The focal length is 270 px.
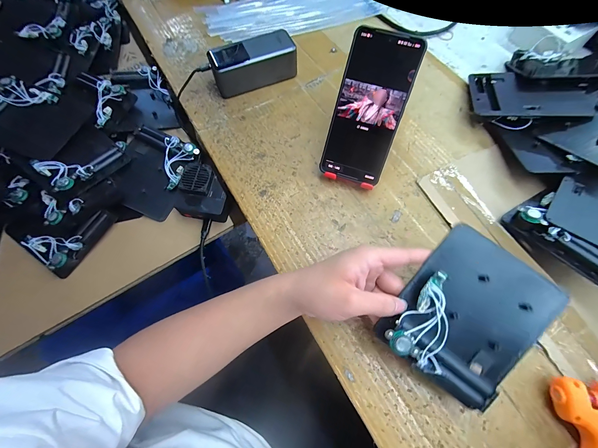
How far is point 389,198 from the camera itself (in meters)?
0.36

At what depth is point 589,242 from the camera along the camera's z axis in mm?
287

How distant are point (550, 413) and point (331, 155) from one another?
1.143 ft

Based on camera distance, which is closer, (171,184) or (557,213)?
(557,213)

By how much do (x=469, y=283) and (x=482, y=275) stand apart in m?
0.01

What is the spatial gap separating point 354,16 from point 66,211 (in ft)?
1.93

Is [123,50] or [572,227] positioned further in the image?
[123,50]

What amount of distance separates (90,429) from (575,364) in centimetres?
44.0

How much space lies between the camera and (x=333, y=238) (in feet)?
1.11

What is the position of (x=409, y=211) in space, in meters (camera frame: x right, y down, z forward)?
(0.141, -0.016, 0.350)

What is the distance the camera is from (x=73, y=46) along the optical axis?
1.692 feet

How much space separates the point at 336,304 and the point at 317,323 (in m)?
0.08

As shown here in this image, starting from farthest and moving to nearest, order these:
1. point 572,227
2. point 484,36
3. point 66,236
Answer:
point 484,36, point 66,236, point 572,227

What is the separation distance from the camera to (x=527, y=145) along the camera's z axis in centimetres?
35.7

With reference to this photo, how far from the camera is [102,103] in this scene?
445 millimetres

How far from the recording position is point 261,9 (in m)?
0.52

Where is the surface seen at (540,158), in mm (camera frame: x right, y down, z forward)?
(303, -83, 342)

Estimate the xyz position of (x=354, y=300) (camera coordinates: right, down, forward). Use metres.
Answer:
(0.047, 0.065, 0.231)

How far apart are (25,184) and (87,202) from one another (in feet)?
0.41

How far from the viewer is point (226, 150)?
15.61 inches

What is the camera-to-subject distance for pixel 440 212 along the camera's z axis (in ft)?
1.14

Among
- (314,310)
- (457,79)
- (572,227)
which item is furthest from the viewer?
(457,79)

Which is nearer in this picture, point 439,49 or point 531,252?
point 531,252
